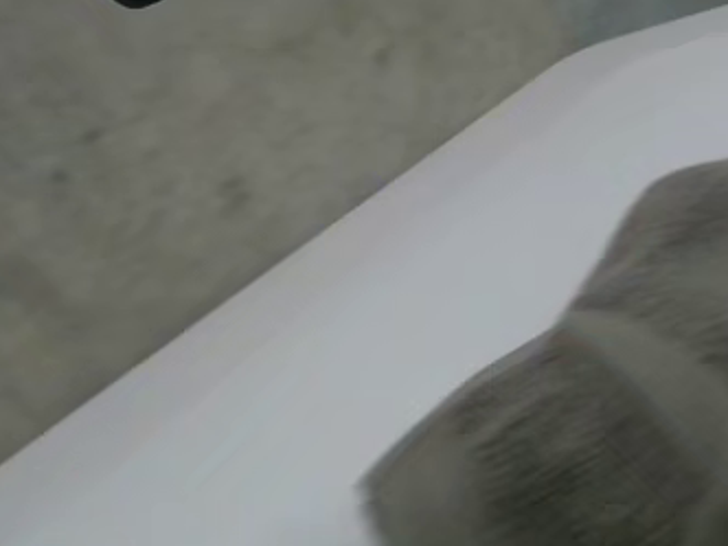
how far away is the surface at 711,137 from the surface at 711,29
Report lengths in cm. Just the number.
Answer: 28.3
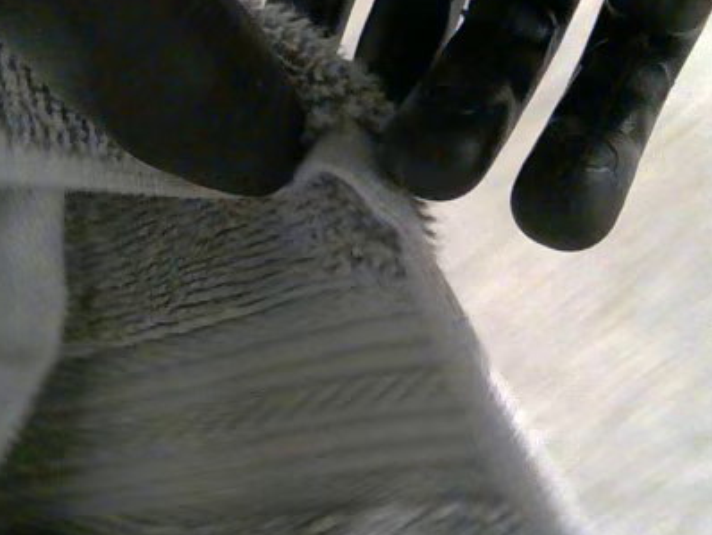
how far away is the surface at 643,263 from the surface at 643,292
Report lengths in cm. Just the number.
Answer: 2.5
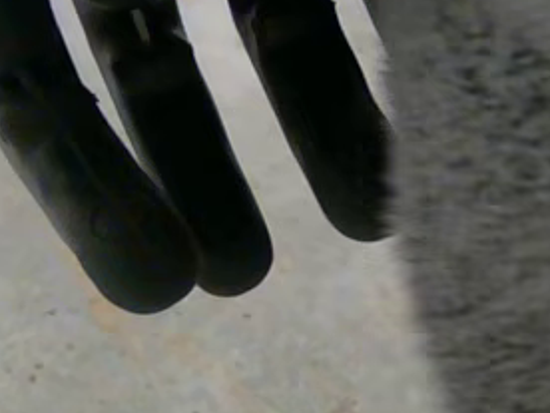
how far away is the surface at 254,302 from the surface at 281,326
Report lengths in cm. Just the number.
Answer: 2.9
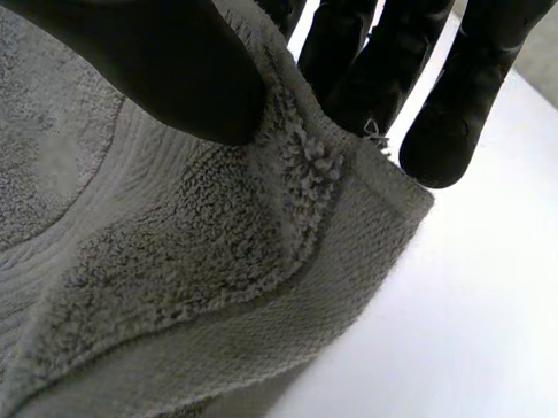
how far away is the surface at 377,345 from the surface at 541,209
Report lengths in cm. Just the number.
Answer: 24.2
